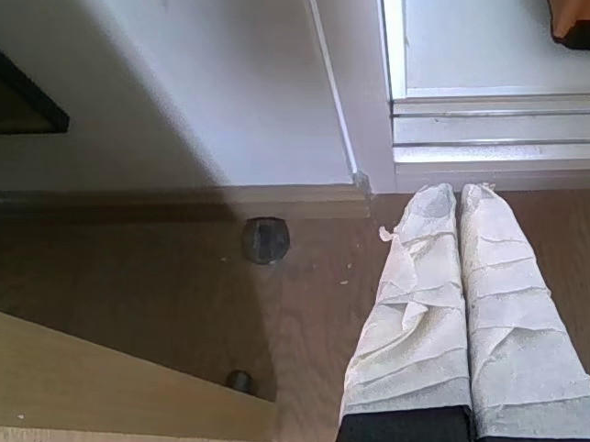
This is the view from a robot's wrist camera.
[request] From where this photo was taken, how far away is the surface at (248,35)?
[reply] 48.9 cm.
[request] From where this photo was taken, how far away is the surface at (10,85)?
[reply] 54.2 cm.
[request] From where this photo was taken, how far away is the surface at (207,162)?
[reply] 69.6 cm.
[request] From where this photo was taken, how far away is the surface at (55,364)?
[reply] 29.8 cm.
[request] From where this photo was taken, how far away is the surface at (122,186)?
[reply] 76.2 cm.
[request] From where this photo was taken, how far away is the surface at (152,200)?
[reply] 78.6 cm.
